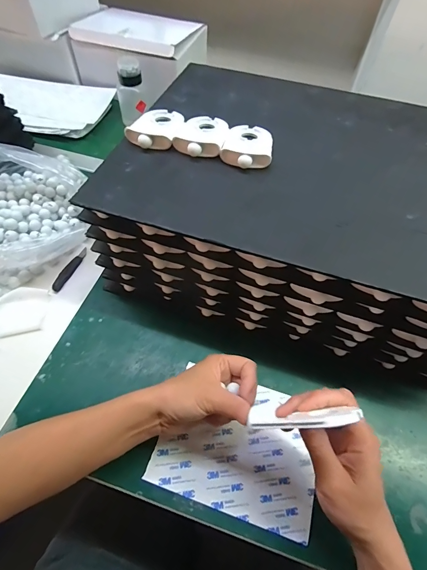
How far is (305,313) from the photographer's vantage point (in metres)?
0.354

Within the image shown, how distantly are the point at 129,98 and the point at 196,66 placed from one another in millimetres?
199

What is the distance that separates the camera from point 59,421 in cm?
31.4

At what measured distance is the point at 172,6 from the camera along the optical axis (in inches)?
63.34

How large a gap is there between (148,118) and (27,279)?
280mm

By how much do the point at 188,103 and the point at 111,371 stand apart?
0.373 m

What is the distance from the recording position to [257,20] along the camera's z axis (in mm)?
1611

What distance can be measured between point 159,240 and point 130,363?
0.165 metres

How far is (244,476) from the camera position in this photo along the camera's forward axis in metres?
0.340

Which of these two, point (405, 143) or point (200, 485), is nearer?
point (200, 485)

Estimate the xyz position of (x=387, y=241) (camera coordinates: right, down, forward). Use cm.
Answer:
(17.6, -4.4, 32.2)

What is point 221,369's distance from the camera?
33.6 centimetres

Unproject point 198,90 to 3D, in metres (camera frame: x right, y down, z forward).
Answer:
(-0.022, -0.287, 0.469)

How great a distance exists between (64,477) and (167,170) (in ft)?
1.086

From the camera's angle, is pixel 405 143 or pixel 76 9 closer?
pixel 405 143

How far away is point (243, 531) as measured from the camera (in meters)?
0.314

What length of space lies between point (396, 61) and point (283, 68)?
2.669 ft

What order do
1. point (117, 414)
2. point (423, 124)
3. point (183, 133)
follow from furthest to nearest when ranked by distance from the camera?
point (423, 124) > point (183, 133) > point (117, 414)

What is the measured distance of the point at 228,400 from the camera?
305 millimetres

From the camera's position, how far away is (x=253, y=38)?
1686 millimetres

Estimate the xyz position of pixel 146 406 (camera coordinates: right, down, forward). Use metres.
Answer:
(-0.066, 0.119, 0.311)

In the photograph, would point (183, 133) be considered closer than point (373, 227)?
No

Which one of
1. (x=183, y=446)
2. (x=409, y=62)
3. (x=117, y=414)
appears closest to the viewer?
(x=117, y=414)
